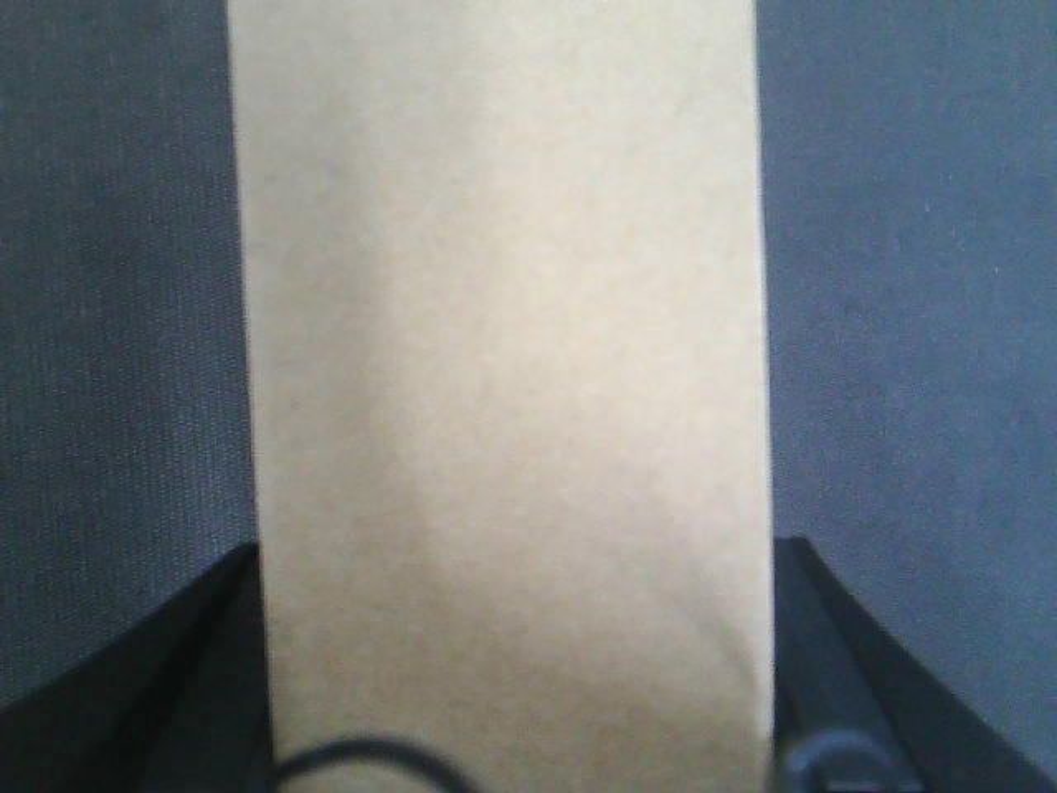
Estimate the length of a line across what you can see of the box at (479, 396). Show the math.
Actual span ~ 4.9 cm
Opposite edges: (254, 404), (765, 387)
Apparent span = sqrt((765 - 254)**2 + (404 - 387)**2) = 511 px
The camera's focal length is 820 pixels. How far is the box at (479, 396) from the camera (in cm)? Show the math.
Distance = focal length * actual span / apparent span = 820 * 4.9 / 511 = 7.9 cm
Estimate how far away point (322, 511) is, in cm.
7.7
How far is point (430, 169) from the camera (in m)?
0.078
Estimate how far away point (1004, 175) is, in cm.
32.0
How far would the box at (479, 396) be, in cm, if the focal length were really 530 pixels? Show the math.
Distance = focal length * actual span / apparent span = 530 * 4.9 / 511 = 5.1 cm
